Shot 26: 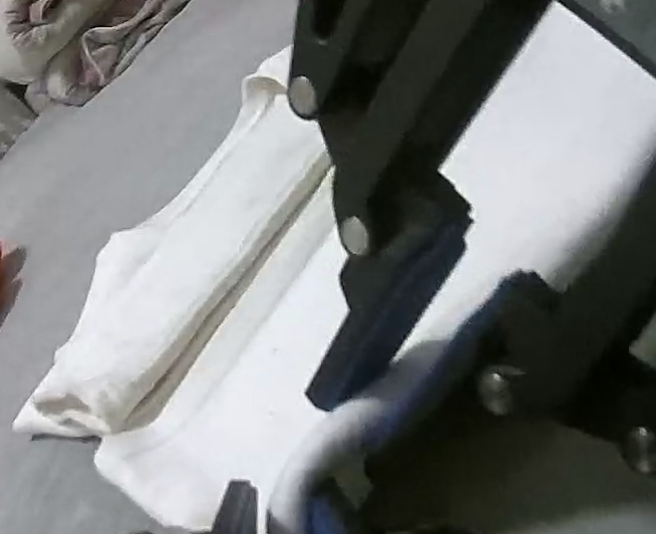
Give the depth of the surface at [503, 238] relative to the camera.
Around 21.1 cm.
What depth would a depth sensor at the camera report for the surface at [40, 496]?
Around 30.4 cm.
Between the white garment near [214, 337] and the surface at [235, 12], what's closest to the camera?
The white garment near [214, 337].
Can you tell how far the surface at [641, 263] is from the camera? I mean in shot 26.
Around 8.0 cm.
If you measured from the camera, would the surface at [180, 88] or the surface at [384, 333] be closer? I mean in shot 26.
The surface at [384, 333].
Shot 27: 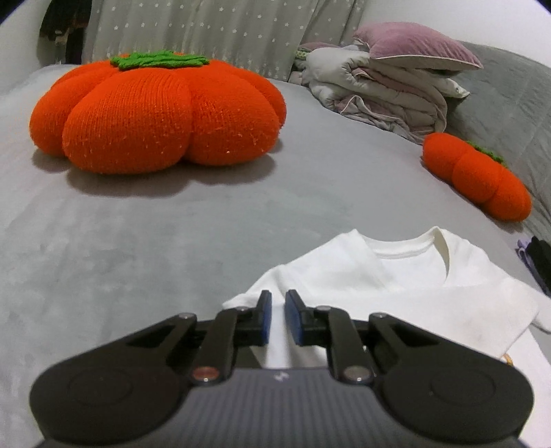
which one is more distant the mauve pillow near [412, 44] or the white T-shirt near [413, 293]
The mauve pillow.
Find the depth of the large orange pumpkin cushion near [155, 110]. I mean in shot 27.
Around 19.1 cm.
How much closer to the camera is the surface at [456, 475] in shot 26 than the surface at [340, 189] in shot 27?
15.7 cm.
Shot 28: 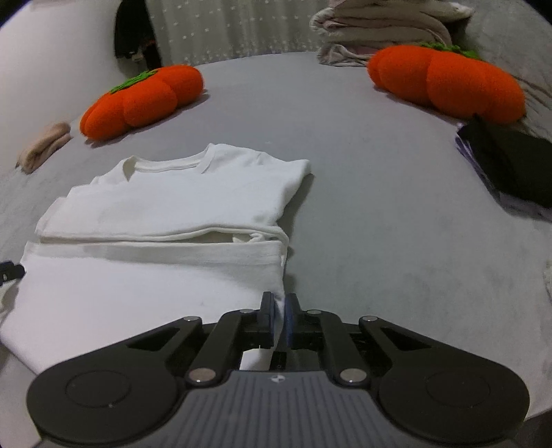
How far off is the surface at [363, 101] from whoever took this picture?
Around 43.8 cm.
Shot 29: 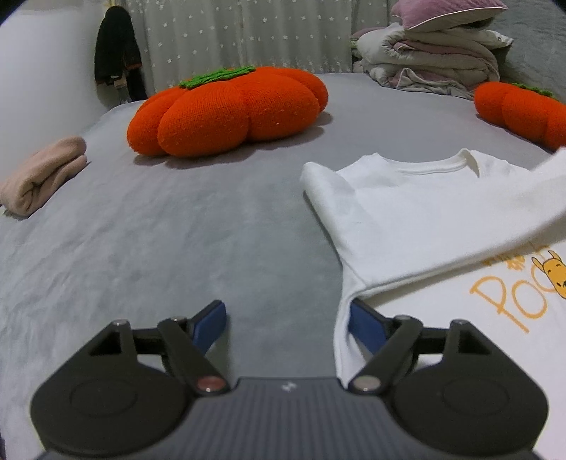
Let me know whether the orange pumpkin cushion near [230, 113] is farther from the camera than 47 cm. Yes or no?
No.
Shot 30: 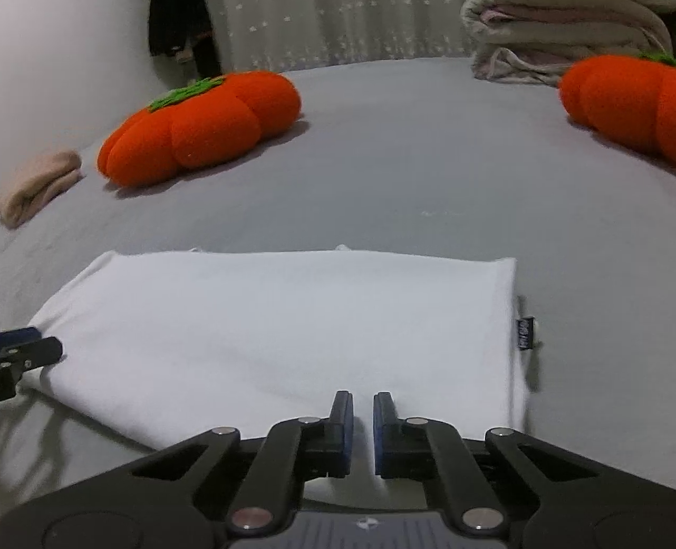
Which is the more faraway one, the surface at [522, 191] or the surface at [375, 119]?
The surface at [375, 119].
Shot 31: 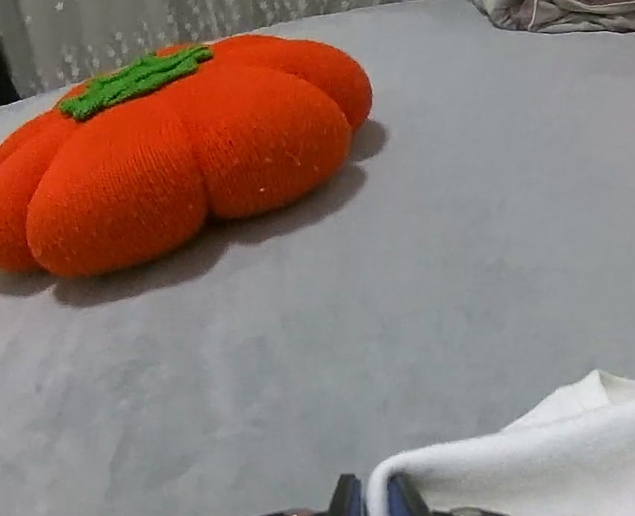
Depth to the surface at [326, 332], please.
Around 29.1 cm.
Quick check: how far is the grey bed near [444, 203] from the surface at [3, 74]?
Around 252.1 cm.
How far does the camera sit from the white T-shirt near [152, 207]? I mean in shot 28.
Around 24.9 cm.
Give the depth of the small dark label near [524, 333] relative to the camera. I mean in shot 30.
Around 17.8 cm.
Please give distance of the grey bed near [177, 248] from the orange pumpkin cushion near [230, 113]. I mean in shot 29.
Around 20.8 cm.
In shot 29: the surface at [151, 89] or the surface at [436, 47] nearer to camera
The surface at [436, 47].
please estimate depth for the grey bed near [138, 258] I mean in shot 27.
Around 16.0 cm.
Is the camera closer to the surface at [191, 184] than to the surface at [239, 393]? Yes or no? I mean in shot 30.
No.
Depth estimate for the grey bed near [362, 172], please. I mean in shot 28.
Around 26.8 cm.
